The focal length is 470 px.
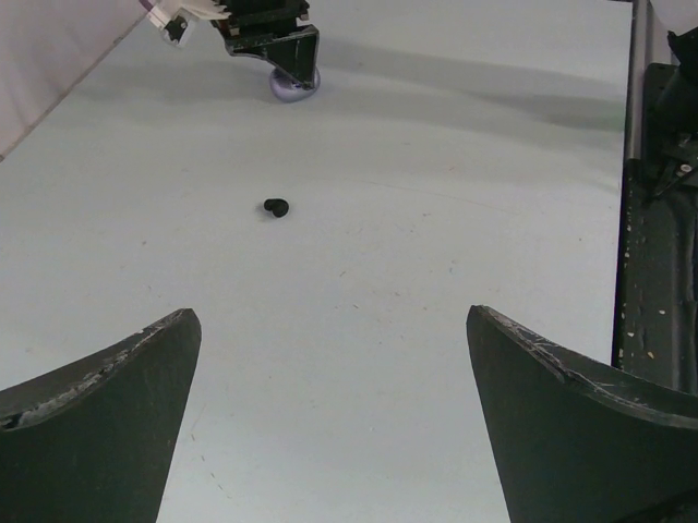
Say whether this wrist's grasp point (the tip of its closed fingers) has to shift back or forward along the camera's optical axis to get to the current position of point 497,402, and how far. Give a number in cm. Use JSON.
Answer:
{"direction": "back", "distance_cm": 2.8}

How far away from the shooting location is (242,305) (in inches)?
17.23

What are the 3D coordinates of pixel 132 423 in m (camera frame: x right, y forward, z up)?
(-0.048, 0.102, -0.036)

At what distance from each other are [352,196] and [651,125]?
34.2 centimetres

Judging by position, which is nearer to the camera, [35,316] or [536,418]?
[536,418]

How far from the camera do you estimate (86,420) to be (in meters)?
0.083

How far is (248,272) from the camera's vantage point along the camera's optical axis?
0.458 m

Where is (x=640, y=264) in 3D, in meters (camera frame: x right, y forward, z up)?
(0.269, 0.437, -0.002)

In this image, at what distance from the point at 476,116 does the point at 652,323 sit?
297 millimetres

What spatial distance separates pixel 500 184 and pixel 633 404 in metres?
0.455

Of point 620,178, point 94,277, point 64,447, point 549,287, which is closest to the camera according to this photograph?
point 64,447

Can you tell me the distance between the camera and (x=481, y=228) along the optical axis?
1.554 feet

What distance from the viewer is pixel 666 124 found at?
0.514 meters

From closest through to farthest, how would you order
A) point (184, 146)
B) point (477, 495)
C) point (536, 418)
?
point (536, 418) < point (477, 495) < point (184, 146)

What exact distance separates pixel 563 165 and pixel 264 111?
35.7cm

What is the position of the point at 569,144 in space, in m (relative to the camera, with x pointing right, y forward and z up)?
(0.247, 0.531, 0.132)

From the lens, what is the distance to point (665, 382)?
0.377 m

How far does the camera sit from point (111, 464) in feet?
0.306

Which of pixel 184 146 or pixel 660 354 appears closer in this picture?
pixel 660 354

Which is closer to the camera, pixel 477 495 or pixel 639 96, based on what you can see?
pixel 477 495

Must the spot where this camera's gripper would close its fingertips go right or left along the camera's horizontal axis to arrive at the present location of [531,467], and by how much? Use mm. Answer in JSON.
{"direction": "right", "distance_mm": 45}

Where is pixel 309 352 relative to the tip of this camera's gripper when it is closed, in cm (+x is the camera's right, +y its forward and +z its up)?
(-2.9, 26.0, -6.0)

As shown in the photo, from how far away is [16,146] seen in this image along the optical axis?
601 mm

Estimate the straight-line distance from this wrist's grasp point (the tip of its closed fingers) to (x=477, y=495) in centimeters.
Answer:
26.5

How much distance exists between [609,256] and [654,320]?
0.233ft

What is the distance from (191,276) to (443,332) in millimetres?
247

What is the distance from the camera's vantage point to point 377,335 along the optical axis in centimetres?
41.6
